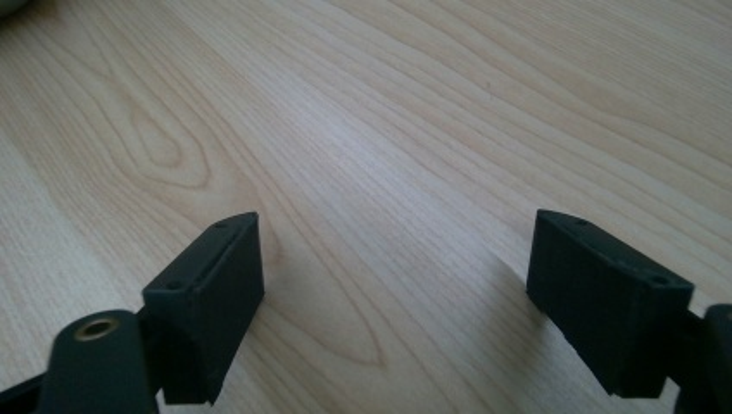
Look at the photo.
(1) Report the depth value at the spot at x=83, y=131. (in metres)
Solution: About 0.132 m.
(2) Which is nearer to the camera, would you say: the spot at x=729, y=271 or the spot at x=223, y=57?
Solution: The spot at x=729, y=271.
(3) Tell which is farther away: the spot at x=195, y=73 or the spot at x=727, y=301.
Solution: The spot at x=195, y=73.
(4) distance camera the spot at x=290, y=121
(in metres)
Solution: About 0.136 m.
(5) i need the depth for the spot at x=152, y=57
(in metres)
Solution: About 0.152 m.
